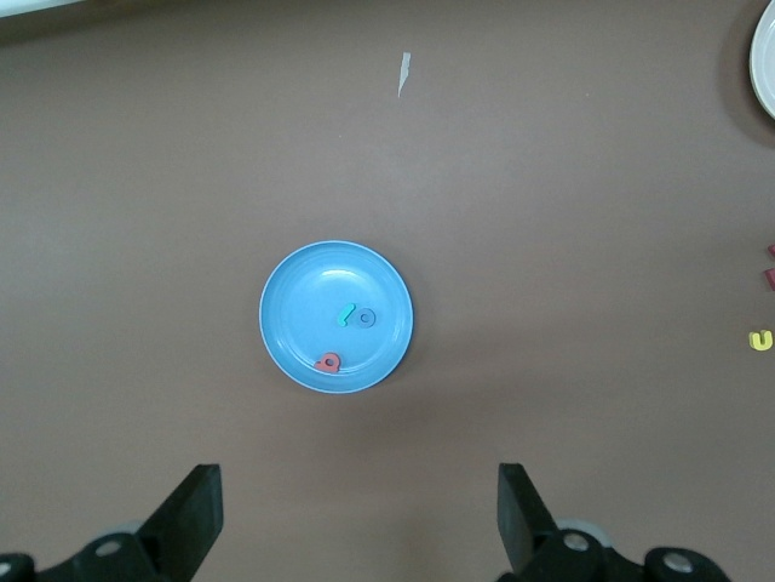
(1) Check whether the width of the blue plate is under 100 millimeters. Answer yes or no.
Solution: No
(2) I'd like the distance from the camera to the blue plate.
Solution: 614 millimeters
